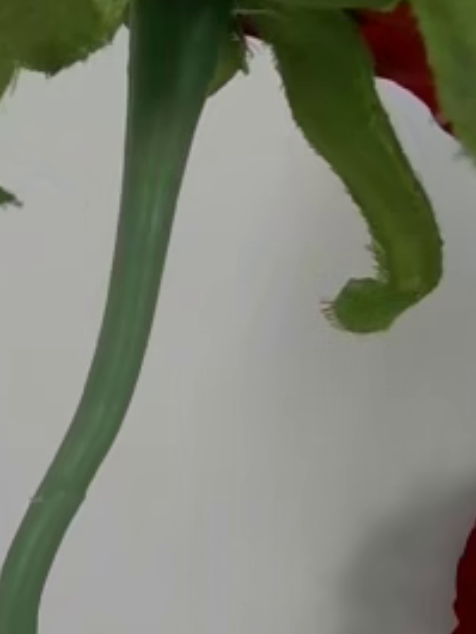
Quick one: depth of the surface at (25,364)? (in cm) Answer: 26.5 cm
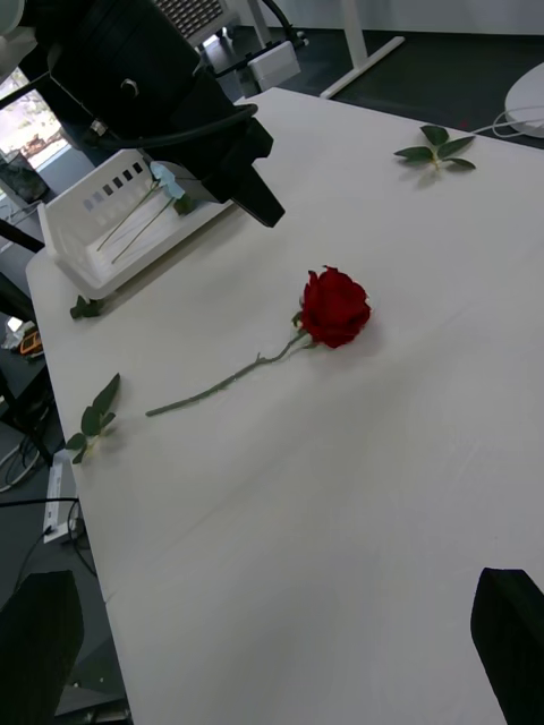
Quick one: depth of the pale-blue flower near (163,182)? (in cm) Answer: 70.8 cm
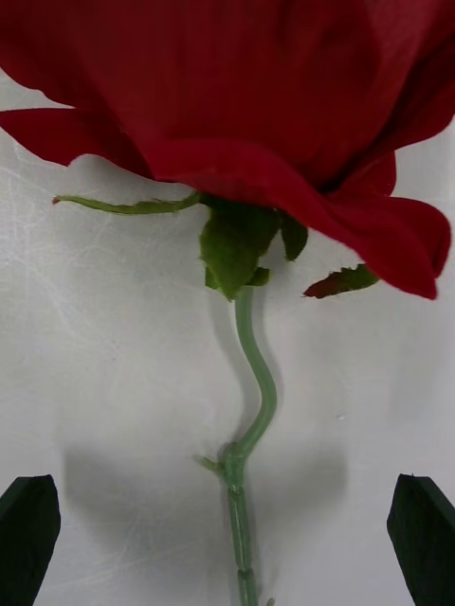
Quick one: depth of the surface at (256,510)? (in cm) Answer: 12.3 cm
